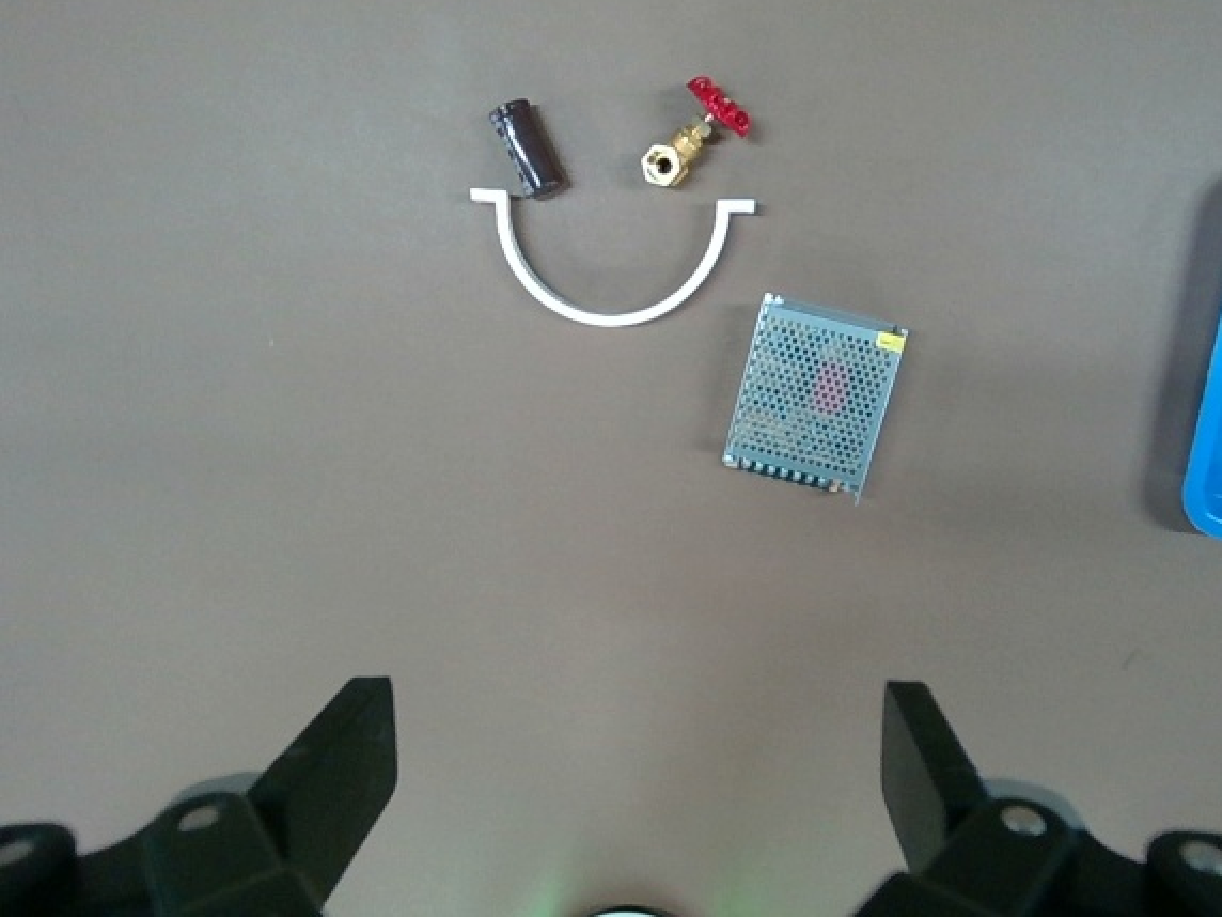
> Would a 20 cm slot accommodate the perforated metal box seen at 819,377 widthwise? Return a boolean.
True
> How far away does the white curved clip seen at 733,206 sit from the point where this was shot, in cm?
57.2 cm
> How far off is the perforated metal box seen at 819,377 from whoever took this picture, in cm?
57.9 cm
